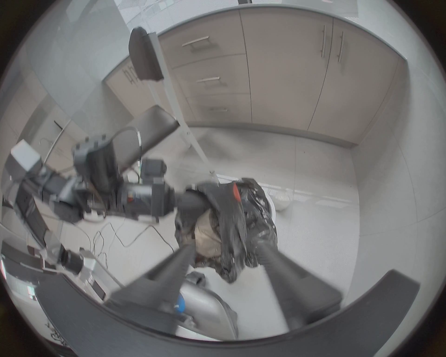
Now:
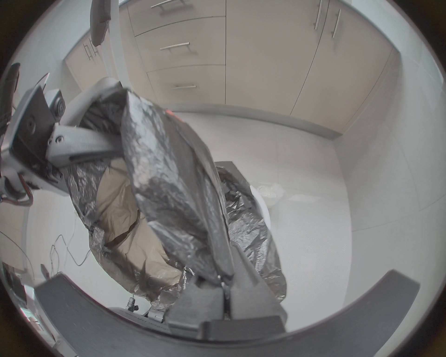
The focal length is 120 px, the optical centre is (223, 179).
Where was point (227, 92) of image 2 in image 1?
[252, 114]
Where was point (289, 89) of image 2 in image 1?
[304, 109]
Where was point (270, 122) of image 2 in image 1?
[291, 135]
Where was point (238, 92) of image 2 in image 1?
[262, 113]
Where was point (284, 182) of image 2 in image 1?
[299, 189]
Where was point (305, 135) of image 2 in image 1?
[323, 146]
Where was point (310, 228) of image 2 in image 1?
[318, 228]
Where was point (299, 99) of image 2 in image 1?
[314, 117]
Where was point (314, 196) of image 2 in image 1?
[325, 202]
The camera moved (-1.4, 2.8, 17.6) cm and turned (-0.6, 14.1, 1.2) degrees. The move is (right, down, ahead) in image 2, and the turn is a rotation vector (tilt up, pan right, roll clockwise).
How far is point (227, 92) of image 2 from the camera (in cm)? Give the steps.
Match in image 1: (252, 114)
Lens distortion: too large to triangulate
Depth by eye ~ 55.5 cm
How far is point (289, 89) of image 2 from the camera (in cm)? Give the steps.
Match in image 1: (304, 109)
Lens distortion: too large to triangulate
Depth by eye ~ 45.3 cm
